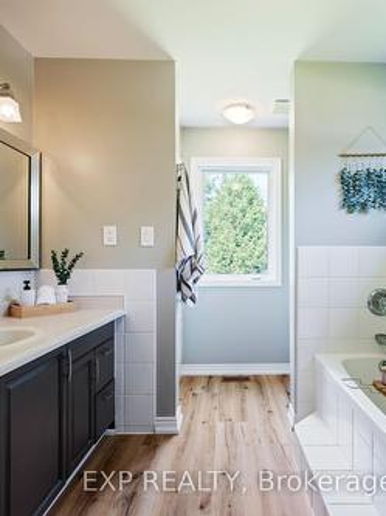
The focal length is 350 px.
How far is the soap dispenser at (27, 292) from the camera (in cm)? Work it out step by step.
Edge pixels: (28, 279), (27, 306)
True size ≈ 15.8 cm
Apparent size = √((28 - 27)² + (306 - 279)²) = 27 px
Distance from the camera = focal length · true size / apparent size = 350 · 15.8 / 27 = 204.8 cm
